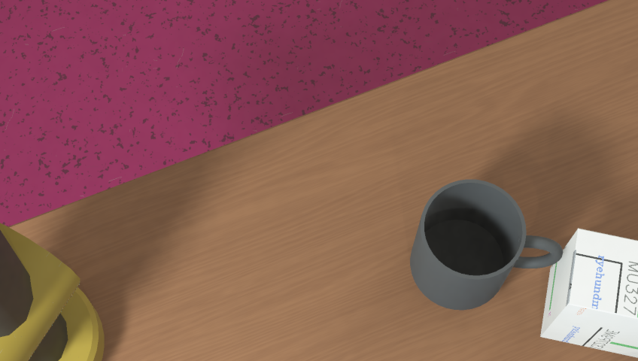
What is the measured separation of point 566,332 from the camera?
883mm

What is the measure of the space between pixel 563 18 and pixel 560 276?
27.9cm

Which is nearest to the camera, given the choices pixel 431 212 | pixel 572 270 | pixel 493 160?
pixel 572 270

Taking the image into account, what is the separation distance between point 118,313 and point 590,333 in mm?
389

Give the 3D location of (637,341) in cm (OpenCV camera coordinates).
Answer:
(25.3, 12.8, 86.5)

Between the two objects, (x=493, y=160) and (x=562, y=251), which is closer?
(x=562, y=251)

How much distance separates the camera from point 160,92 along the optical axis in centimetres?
190.0

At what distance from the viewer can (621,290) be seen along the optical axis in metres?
0.820

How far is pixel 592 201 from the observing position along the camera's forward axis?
0.958 m

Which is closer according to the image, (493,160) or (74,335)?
(74,335)

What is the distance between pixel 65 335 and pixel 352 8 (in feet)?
3.981

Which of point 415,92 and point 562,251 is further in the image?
point 415,92

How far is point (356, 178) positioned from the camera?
37.97 inches

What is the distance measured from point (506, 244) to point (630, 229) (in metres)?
0.119

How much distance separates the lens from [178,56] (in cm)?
192.6

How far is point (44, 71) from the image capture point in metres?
1.913

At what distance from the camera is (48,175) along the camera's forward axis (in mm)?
1840

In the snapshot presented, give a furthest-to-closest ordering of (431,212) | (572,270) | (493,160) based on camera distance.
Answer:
(493,160), (431,212), (572,270)

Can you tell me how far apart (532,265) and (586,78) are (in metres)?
0.203

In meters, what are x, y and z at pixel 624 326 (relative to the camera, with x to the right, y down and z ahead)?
(0.234, 0.112, 0.835)

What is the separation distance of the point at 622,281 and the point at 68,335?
43.6cm

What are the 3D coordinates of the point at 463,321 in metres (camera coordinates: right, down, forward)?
(0.121, 0.119, 0.917)

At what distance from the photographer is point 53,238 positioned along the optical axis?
941 mm
